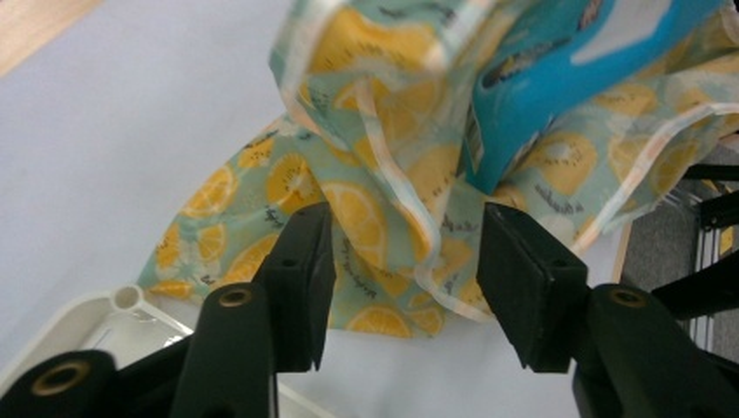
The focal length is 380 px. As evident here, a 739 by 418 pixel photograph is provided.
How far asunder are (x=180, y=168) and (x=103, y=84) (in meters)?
0.091

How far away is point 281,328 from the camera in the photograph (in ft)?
0.245

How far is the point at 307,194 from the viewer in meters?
0.253

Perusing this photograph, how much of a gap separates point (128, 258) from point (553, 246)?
0.870ft

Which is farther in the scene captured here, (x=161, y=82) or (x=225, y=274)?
(x=161, y=82)

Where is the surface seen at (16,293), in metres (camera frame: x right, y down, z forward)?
(-0.217, 0.052, 0.230)

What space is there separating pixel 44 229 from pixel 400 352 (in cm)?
25.2

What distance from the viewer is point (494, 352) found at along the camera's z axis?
11.25 inches

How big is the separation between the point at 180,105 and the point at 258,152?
0.083 meters

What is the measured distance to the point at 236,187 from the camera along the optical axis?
25.9cm

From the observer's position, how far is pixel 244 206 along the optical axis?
0.255 metres

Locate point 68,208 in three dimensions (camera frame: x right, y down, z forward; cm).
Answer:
(-20.3, -0.1, 25.3)

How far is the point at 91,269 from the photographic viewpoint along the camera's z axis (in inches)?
9.62

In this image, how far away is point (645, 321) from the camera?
0.062 metres

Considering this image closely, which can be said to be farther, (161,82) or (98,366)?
(161,82)

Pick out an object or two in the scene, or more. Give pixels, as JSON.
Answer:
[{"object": "lemon cloth", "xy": [393, 235]}]

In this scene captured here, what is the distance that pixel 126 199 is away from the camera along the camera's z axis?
0.264 m

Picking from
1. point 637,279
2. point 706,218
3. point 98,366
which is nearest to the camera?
point 98,366
